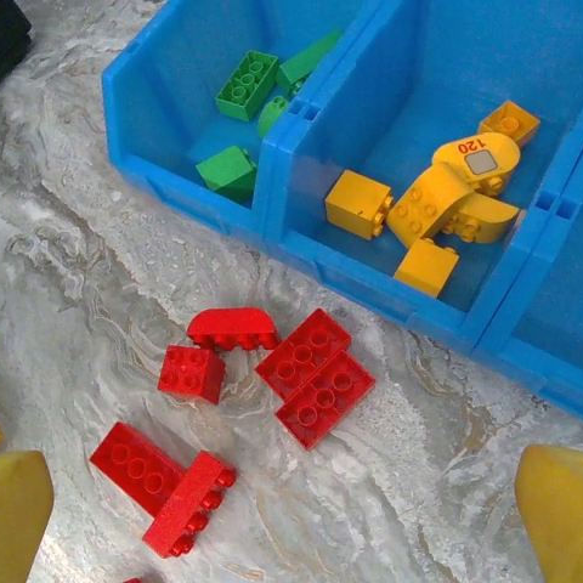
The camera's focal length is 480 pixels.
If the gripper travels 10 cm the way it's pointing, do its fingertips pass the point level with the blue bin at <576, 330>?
No.
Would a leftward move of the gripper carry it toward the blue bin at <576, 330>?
No.
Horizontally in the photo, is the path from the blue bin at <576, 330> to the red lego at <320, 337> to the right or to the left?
left
